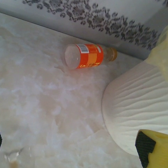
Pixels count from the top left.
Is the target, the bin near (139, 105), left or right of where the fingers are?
Right, as far as I can tell.
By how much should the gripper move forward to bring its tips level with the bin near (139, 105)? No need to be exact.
The bin near (139, 105): 13 cm.
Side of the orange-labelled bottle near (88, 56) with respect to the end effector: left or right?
For the orange-labelled bottle near (88, 56), it's right.
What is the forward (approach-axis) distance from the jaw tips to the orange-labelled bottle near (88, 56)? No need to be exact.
I'd say 24 cm.
